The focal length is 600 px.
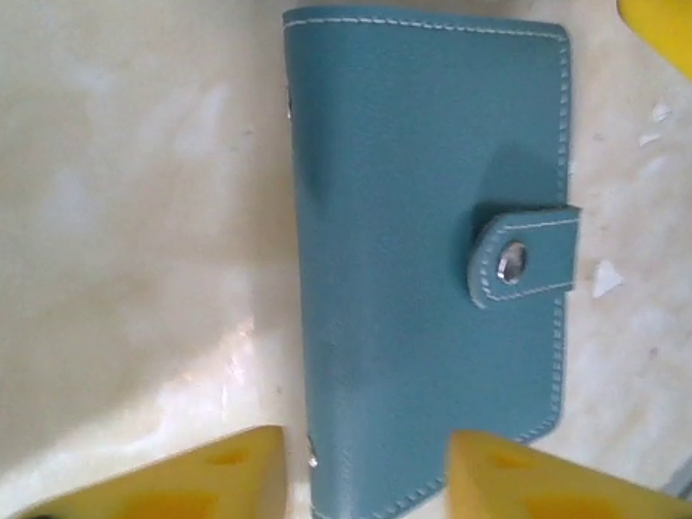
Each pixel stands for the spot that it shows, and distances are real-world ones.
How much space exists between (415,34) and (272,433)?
0.075 metres

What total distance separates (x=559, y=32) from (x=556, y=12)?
0.083ft

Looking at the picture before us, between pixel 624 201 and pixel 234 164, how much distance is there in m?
0.129

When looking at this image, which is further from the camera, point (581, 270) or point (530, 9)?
point (581, 270)

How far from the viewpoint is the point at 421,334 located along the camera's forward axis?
12.5 cm

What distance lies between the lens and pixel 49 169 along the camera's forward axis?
10.1 cm

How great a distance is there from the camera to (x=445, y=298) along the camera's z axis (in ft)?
0.417

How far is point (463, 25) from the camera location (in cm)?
11.7

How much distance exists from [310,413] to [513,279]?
0.175 feet

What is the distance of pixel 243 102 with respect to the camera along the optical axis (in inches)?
4.56

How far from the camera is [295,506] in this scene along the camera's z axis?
139 mm

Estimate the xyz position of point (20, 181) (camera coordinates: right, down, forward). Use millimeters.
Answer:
(-53, -13, 99)

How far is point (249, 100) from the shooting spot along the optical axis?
0.382 ft

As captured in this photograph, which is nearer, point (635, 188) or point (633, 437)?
point (635, 188)

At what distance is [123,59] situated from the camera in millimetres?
103

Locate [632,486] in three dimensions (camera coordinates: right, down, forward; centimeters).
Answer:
(3.5, 2.8, 7.3)

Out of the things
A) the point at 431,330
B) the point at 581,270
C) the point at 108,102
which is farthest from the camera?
the point at 581,270
